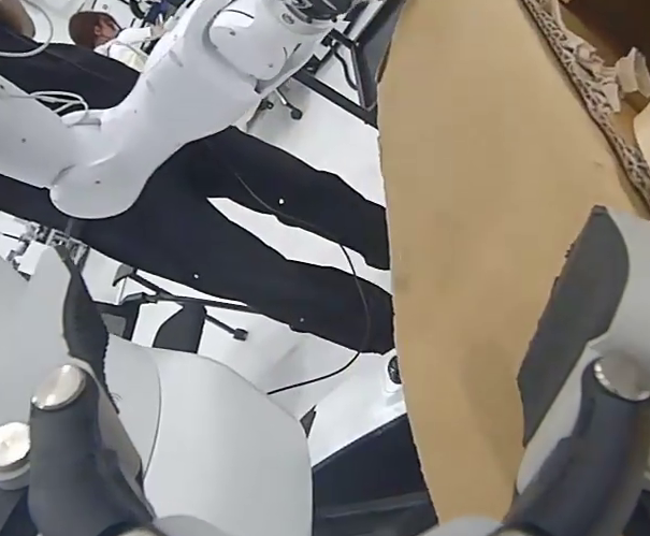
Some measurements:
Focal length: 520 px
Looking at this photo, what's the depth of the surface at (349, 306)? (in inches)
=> 42.7 in.
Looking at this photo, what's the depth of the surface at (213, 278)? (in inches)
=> 37.5 in.
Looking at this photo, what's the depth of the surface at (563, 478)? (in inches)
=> 2.7 in.
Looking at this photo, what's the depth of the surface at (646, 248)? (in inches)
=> 3.4 in.
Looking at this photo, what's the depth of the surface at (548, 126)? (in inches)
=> 6.3 in.
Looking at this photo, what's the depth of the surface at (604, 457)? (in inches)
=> 2.7 in.
